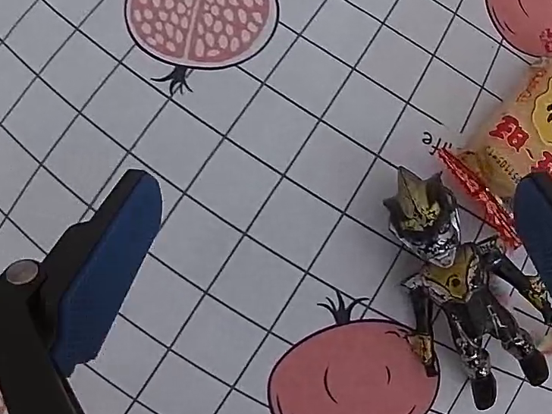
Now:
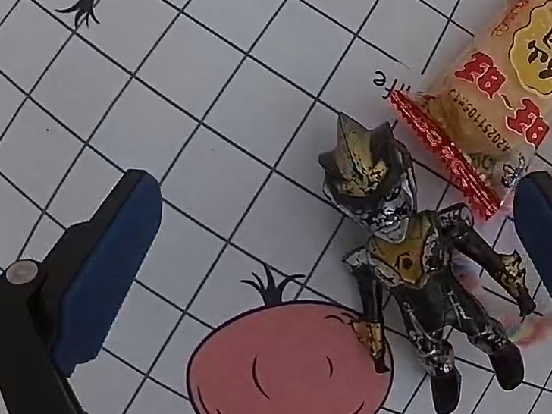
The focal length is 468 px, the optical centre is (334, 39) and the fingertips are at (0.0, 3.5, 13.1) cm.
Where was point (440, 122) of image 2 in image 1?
[477, 172]
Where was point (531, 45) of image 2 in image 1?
[549, 107]
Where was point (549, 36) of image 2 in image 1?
out of view
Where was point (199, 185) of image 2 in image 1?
[282, 226]
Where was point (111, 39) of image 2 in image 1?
[204, 106]
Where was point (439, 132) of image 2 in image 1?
[476, 180]
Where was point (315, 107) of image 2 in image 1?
[376, 162]
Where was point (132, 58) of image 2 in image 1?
[223, 121]
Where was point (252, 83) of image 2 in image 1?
[325, 143]
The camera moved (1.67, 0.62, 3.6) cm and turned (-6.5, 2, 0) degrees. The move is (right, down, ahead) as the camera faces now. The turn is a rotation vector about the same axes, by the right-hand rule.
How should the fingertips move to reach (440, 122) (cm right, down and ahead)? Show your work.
In image 1: (477, 172)
Lens distortion: too large to triangulate
Depth ~ 15.1 cm
Right of the camera = (x - centre x) * depth / focal length = (440 - 334) * 15.1 / 468 = 3.4 cm
Down from the camera = (y - centre y) * depth / focal length = (122 - 39) * 15.1 / 468 = 2.7 cm
From the fingertips = (right, down, depth) - fingertips = (3.4, 2.7, 15.1) - (0.0, 3.5, 13.1) = (3.4, -0.8, 2.0) cm
Between the fingers? no
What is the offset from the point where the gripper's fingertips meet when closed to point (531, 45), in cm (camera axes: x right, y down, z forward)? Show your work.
In image 1: (549, 107)
Lens distortion: too large to triangulate
Depth ~ 15.4 cm
Right of the camera ~ 6.9 cm
Down from the camera ~ 0.2 cm
From the fingertips = (right, down, depth) - fingertips = (6.9, 0.2, 15.4) - (0.0, 3.5, 13.1) = (6.9, -3.3, 2.3) cm
Between the fingers? no
